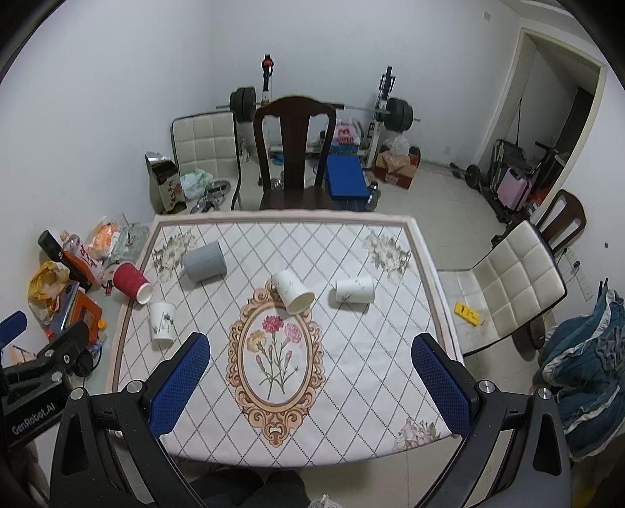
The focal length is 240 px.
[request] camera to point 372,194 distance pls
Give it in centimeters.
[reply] 188.6 centimetres, roughly.
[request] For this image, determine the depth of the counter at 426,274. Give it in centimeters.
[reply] Looks like 66.3 centimetres.
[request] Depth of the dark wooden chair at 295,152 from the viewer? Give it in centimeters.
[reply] Around 119.8 centimetres.
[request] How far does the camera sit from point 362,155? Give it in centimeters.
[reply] Point 362,155 sits about 215.2 centimetres away.
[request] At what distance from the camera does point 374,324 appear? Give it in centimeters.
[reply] It's 56.4 centimetres away.
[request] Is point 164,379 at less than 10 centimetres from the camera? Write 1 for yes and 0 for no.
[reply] 1
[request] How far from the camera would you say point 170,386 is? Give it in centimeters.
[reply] Around 7.1 centimetres.
